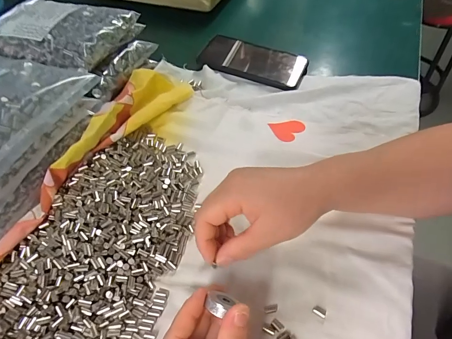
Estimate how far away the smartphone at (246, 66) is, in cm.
47.9
